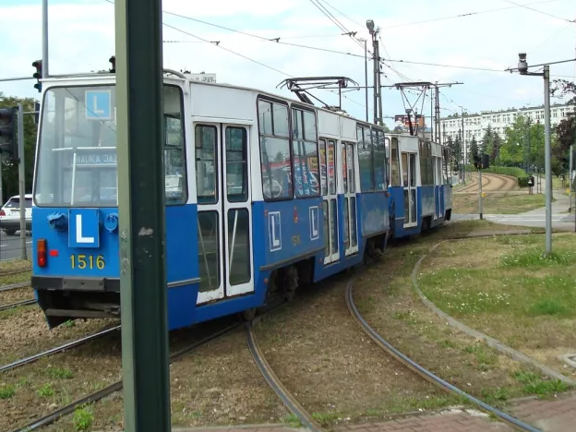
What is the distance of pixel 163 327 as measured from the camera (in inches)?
159

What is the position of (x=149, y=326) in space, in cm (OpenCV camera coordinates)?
(-77, 61, 401)

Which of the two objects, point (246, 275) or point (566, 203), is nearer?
point (246, 275)

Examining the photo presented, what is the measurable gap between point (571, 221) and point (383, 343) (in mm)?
27031

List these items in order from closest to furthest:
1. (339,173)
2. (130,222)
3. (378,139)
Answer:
1. (130,222)
2. (339,173)
3. (378,139)

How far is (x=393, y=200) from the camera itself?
1962 cm

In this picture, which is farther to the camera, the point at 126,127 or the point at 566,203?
the point at 566,203

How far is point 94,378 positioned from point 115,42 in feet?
14.3

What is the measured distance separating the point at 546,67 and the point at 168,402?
14.2 metres

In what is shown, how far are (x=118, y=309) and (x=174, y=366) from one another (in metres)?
0.86

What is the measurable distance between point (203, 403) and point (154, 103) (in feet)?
11.0

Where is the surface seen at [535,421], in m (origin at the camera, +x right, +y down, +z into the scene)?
(2.01, 1.67, 5.82)

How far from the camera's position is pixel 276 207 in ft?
31.8

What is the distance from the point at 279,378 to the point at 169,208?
7.06ft

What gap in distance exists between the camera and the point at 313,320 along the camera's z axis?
34.3 ft

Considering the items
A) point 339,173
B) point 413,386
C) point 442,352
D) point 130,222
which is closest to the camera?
point 130,222

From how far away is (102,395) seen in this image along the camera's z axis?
6.58 meters

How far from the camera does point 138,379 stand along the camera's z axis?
3.99 m

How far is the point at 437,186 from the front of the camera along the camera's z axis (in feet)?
83.3

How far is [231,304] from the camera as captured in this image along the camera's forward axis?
28.9 feet

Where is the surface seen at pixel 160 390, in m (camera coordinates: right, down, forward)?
(-0.71, 0.98, 4.05)

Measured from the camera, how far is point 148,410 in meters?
3.99

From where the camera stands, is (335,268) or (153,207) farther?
(335,268)
